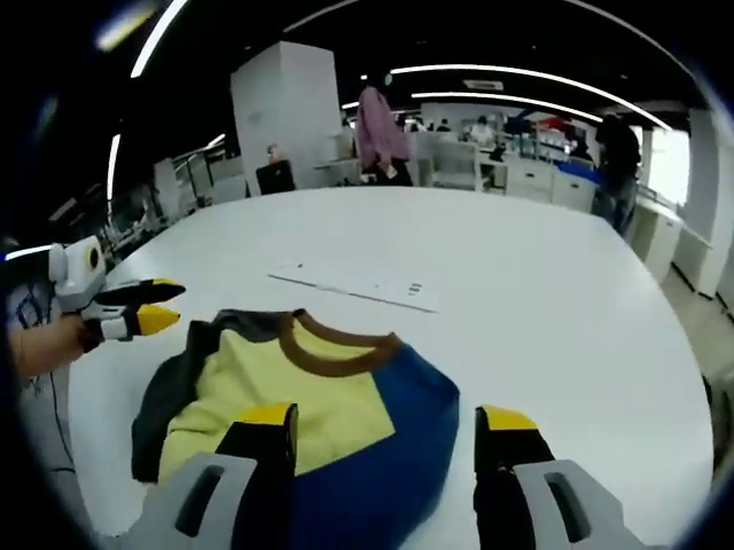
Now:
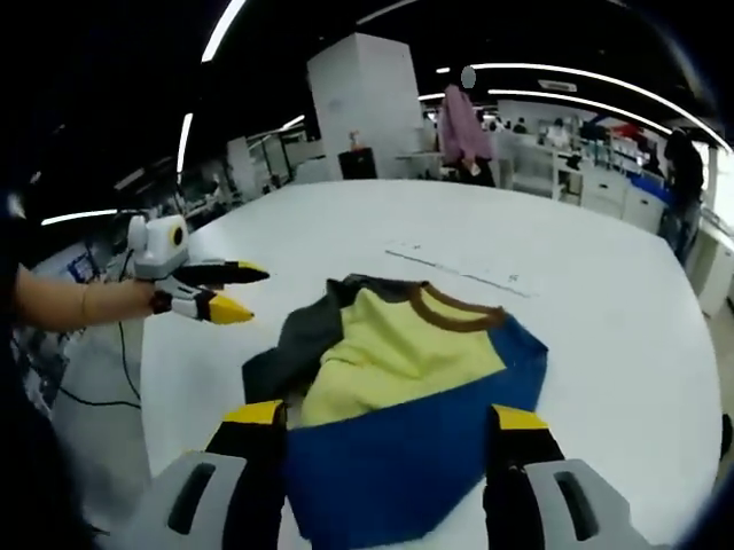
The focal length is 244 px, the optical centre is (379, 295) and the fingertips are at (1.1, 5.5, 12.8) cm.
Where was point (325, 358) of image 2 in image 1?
[169, 429]
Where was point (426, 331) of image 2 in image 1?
[294, 380]
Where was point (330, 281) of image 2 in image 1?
[194, 323]
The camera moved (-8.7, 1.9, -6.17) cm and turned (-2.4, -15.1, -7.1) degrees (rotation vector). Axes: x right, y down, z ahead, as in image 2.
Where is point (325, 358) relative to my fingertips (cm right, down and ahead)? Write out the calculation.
Match in image 1: (169, 429)
Lens distortion: too large to triangulate
Estimated depth ≈ 21.9 cm
Right of the camera ≈ -5.1 cm
Down from the camera ≈ 5.9 cm
Offset = (right, down, depth) - fingertips = (-5.1, 5.9, 21.9) - (1.1, 5.5, 12.8) = (-6.2, 0.4, 9.1) cm
Between the fingers? no
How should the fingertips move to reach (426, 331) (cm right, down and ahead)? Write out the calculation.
Match in image 1: (294, 380)
Lens distortion: too large to triangulate
Estimated depth ≈ 28.3 cm
Right of the camera = (x - centre x) · depth / focal length = (426 - 379) · 28.3 / 244 = 5.5 cm
Down from the camera = (y - centre y) · depth / focal length = (331 - 295) · 28.3 / 244 = 4.2 cm
Offset = (right, down, depth) - fingertips = (5.5, 4.2, 28.3) - (1.1, 5.5, 12.8) = (4.4, -1.3, 15.5) cm
Between the fingers? no
